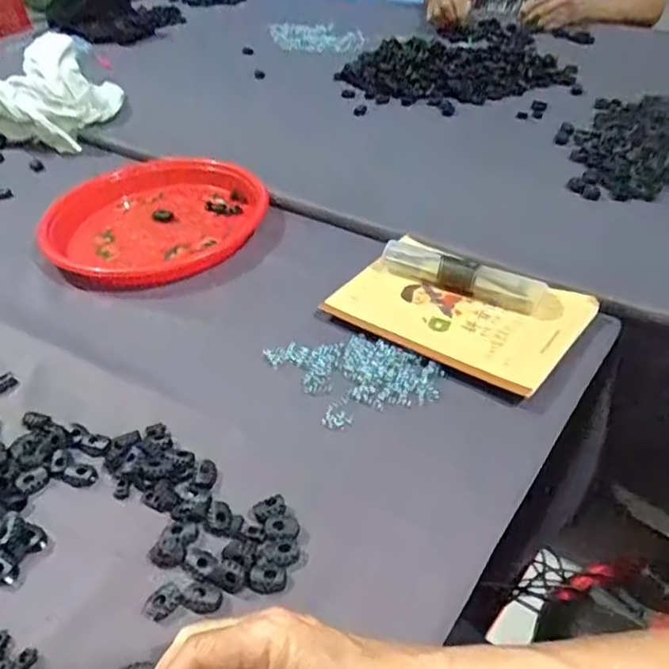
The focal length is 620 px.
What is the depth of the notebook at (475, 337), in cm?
55.5
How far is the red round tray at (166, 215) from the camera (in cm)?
69.8
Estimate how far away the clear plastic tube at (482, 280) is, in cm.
56.8
